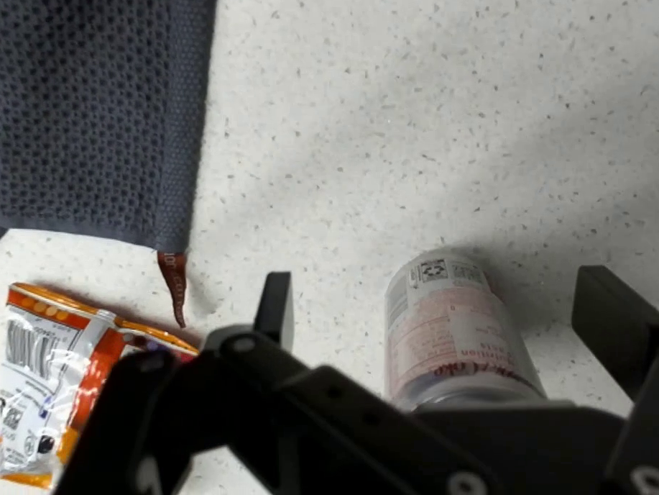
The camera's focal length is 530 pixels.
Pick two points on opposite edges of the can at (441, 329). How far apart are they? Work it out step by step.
True size: about 4.8 cm
Endpoints: (386, 334), (512, 323)
Size in the image = sqrt((512 - 386)^2 + (334 - 323)^2) = 126 px
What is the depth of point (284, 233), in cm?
25.3
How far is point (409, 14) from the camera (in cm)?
21.2
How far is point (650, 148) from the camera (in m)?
0.223
